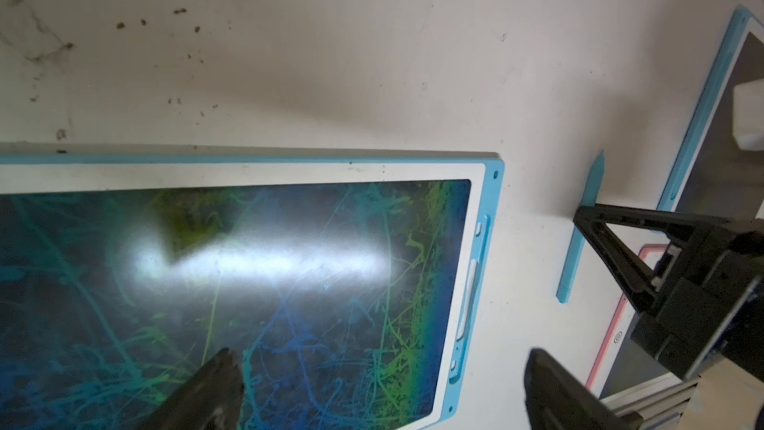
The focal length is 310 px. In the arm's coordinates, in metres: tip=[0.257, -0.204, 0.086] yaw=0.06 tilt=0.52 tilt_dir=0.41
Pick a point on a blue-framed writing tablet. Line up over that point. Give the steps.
Blue-framed writing tablet: pixel (179, 272)
Spot straight below the gripper: (315, 258)
Gap right in the image ≈ -0.055 m
Gap up in the image ≈ 0.007 m (measured parallel to the ground, though from here the point appears below the landing spot)
Image right, in the arm's axes = (cos(yaw), sin(yaw)) = (cos(0.06), sin(0.06)) = (0.998, 0.060)
Image up, in the arm's axes = (-sin(yaw), cos(yaw)) = (-0.060, 0.998)
Move = gap right × image right + gap up × image up = -0.055 × (0.998, 0.060) + 0.007 × (-0.060, 0.998) = (-0.055, 0.004) m
New position = tip + move = (0.257, -0.204) + (-0.055, 0.004) = (0.202, -0.200) m
Distance to move = √((-0.055)² + 0.004²) = 0.055 m
Already lined up (within 0.02 m)? 0.055 ≥ 0.02, so no
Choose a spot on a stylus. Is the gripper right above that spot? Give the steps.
Stylus: pixel (577, 239)
Spot straight below the gripper: (315, 258)
Gap right in the image ≈ 0.207 m
Gap up in the image ≈ -0.034 m (measured parallel to the ground, though from here the point appears above the landing spot)
Image right, in the arm's axes = (cos(yaw), sin(yaw)) = (cos(0.06), sin(0.06)) = (0.998, 0.060)
Image up, in the arm's axes = (-sin(yaw), cos(yaw)) = (-0.060, 0.998)
Move = gap right × image right + gap up × image up = 0.207 × (0.998, 0.060) + (-0.034) × (-0.060, 0.998) = (0.209, -0.022) m
New position = tip + move = (0.257, -0.204) + (0.209, -0.022) = (0.466, -0.226) m
Distance to move = √(0.209² + (-0.022)²) = 0.210 m
Lined up (within 0.02 m)? 0.210 ≥ 0.02, so no
